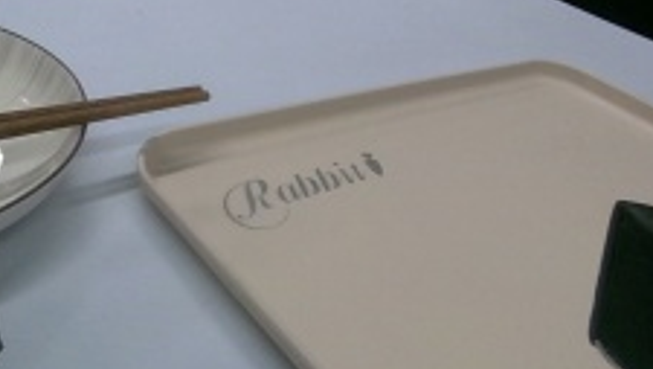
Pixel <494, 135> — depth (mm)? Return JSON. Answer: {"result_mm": 398}
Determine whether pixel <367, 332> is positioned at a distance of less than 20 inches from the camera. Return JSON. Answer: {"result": true}
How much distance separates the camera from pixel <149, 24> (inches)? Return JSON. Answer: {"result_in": 16.0}
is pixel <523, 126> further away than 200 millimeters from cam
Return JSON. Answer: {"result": true}
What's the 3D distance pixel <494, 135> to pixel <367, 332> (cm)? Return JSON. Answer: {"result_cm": 20.4}
